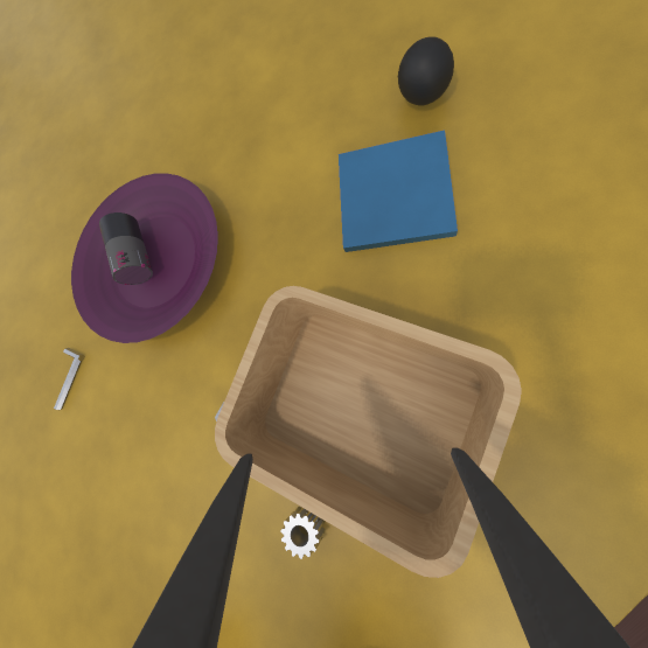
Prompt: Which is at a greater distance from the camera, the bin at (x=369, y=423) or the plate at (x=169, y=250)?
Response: plate

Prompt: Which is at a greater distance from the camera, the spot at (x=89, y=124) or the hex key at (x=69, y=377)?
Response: spot at (x=89, y=124)

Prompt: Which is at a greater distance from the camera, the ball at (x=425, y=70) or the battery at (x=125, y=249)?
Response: battery

